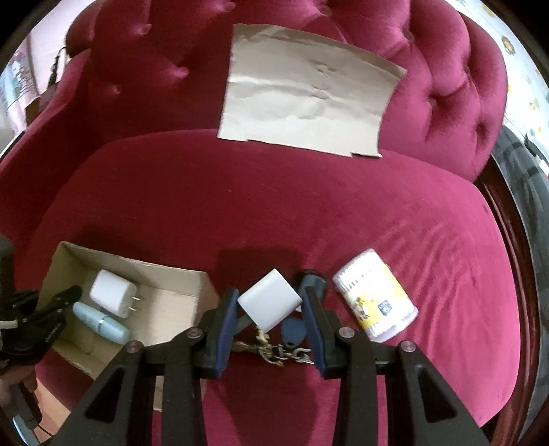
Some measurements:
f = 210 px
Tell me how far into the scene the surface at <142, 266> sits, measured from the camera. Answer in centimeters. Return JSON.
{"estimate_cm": 16.6}
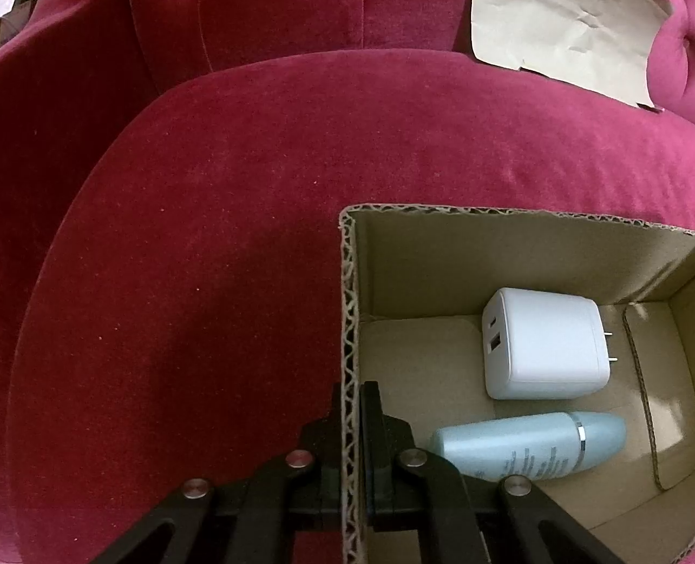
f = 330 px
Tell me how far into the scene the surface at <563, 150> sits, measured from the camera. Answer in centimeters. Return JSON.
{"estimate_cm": 21.1}
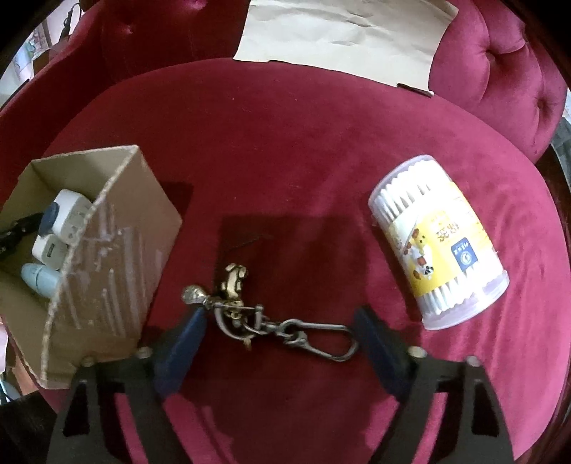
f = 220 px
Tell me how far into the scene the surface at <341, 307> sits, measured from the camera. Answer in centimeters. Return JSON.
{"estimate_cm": 12.1}
